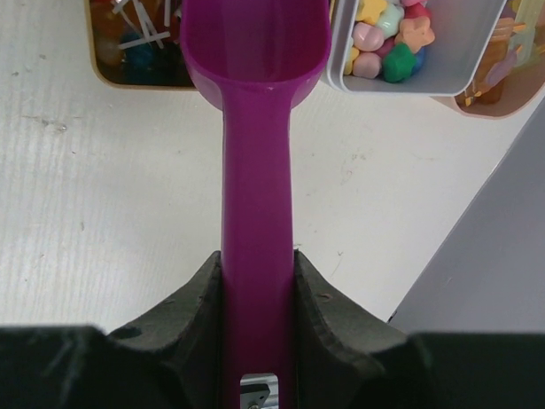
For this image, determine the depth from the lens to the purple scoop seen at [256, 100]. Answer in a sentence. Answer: The distance from the camera to the purple scoop seen at [256, 100] is 131 mm.
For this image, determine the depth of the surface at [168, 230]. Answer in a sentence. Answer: The distance from the camera to the surface at [168, 230] is 282 mm.
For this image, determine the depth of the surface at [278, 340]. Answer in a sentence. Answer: The distance from the camera to the surface at [278, 340] is 108 mm.
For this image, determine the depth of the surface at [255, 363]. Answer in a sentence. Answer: The distance from the camera to the surface at [255, 363] is 106 mm.
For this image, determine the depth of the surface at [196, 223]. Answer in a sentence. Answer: The distance from the camera to the surface at [196, 223] is 289 mm.
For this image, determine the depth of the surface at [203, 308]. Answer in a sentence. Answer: The distance from the camera to the surface at [203, 308] is 87 mm.
